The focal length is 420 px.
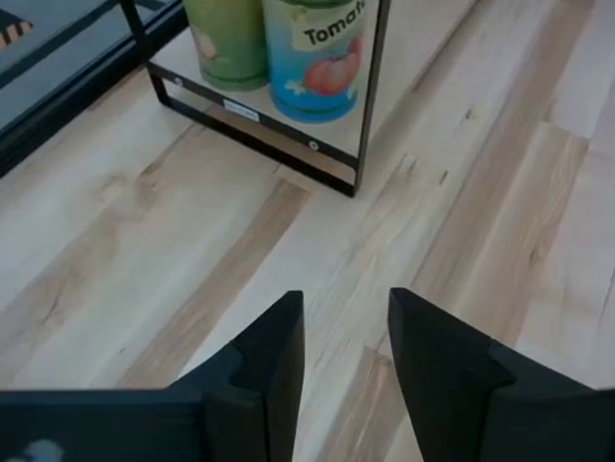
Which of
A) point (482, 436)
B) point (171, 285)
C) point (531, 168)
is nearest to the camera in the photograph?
point (482, 436)

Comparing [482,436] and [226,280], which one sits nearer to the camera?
[482,436]

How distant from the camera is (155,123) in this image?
0.372m

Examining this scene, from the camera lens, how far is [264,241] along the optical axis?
0.311 metres

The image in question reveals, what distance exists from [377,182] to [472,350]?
27.7 centimetres

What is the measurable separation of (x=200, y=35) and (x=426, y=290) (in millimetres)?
241

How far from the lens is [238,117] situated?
34.4 cm

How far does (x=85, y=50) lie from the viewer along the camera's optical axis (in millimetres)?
401

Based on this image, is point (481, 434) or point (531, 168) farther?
point (531, 168)

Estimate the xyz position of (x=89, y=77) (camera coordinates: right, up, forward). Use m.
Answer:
(-0.201, 0.141, 0.380)

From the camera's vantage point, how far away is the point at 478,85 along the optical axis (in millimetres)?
399

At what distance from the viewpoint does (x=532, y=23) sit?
0.449 metres

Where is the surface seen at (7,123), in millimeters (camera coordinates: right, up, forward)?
(-253, 90, 346)

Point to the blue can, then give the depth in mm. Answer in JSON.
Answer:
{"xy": [314, 58], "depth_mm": 261}

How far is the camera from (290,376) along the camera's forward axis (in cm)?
7.8

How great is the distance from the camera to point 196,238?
1.027 feet

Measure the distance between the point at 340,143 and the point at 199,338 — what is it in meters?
0.166

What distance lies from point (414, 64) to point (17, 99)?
34.6 cm
